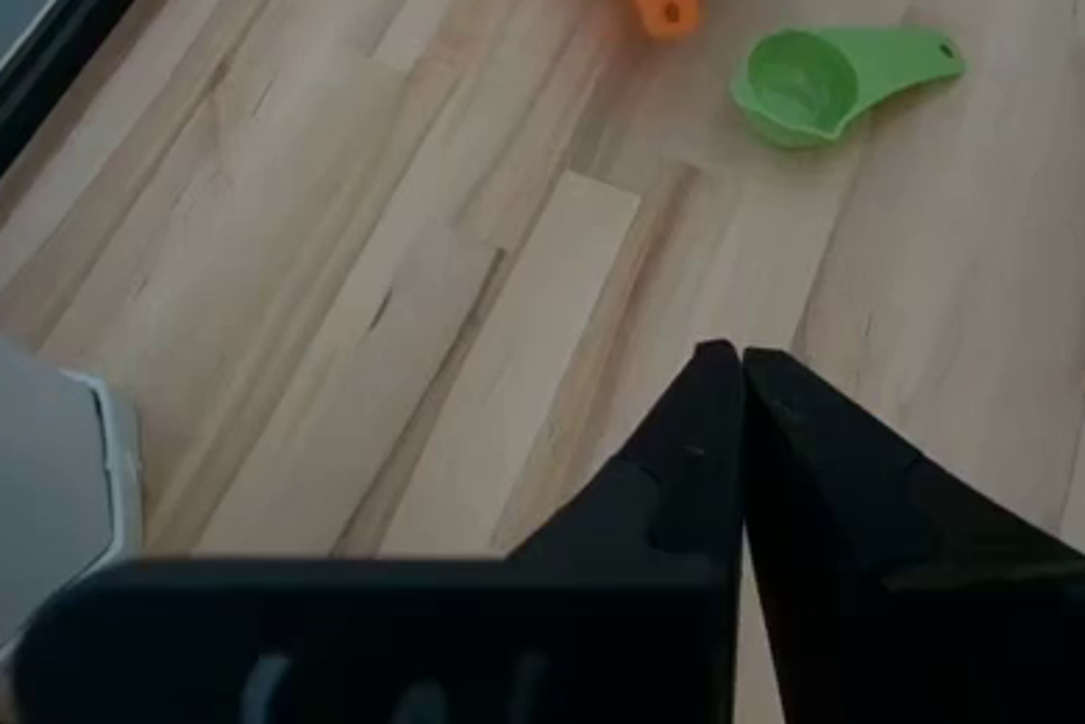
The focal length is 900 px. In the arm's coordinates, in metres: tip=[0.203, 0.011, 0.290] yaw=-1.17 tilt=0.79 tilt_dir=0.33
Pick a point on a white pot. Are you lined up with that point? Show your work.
White pot: at (12, 508)
Spot straight below the gripper: (643, 581)
Gap right in the image ≈ -0.213 m
Gap up in the image ≈ 0.015 m
Image right, in the arm's axes = (cos(yaw), sin(yaw)) = (cos(-1.17), sin(-1.17)) = (0.390, -0.921)
Image up, in the arm's axes = (-sin(yaw), cos(yaw)) = (0.921, 0.390)
Move = gap right * image right + gap up * image up = -0.213 * (0.390, -0.921) + 0.015 * (0.921, 0.390) = (-0.069, 0.202) m
Target = tip + move = (0.203, 0.011) + (-0.069, 0.202) = (0.134, 0.213) m
Distance to move = sqrt((-0.069)^2 + 0.202^2) = 0.213 m
Lined up (within 0.02 m)? 0.213 >= 0.02, so no
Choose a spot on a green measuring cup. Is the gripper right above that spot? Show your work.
Green measuring cup: at (816, 73)
Spot straight below the gripper: (643, 581)
Gap right in the image ≈ 0.085 m
Gap up in the image ≈ 0.240 m
Image right, in the arm's axes = (cos(yaw), sin(yaw)) = (cos(-1.17), sin(-1.17)) = (0.390, -0.921)
Image up, in the arm's axes = (-sin(yaw), cos(yaw)) = (0.921, 0.390)
Move = gap right * image right + gap up * image up = 0.085 * (0.390, -0.921) + 0.240 * (0.921, 0.390) = (0.254, 0.015) m
Target = tip + move = (0.203, 0.011) + (0.254, 0.015) = (0.457, 0.026) m
Distance to move = sqrt(0.254^2 + 0.015^2) = 0.254 m
Lined up (within 0.02 m)? 0.254 >= 0.02, so no
